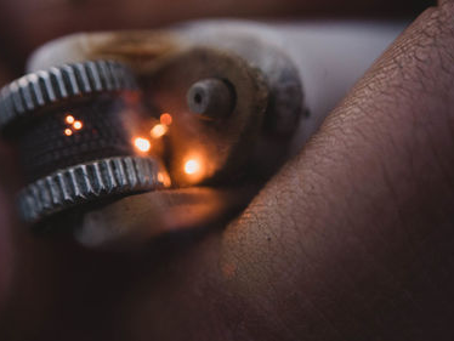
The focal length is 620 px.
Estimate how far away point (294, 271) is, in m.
0.029
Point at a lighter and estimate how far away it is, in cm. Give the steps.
Location: (170, 119)
Edges: (24, 166), (399, 28)
Apparent span = √((399 − 24)² + (166 − 28)²) = 400 px
Physical span ≈ 2.1 cm
Distance = focal length × physical span ÷ apparent span = 620 × 2.1 ÷ 400 = 3.3 cm
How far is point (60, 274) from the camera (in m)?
0.041
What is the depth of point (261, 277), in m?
0.030
